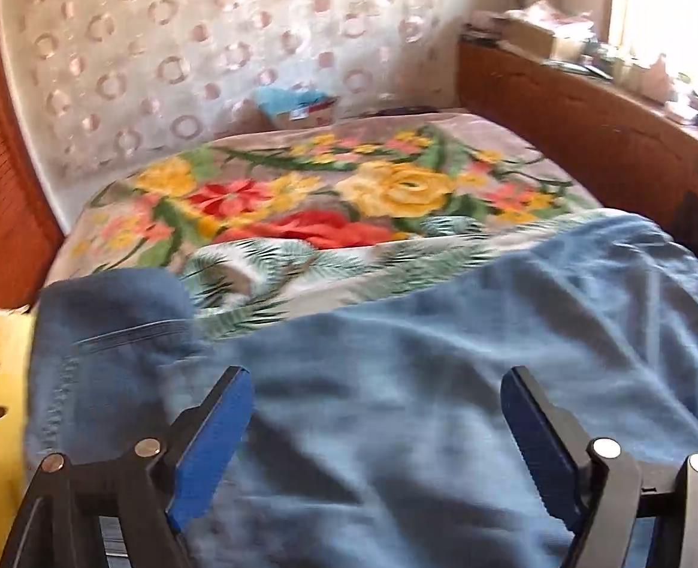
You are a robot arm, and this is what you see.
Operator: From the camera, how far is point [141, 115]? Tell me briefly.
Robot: Somewhere near 1.53 meters.
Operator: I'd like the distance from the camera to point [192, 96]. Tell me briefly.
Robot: I'd say 1.57 meters.
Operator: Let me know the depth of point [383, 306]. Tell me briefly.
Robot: About 0.24 meters.
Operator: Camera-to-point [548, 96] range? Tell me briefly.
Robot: Depth: 1.36 meters.
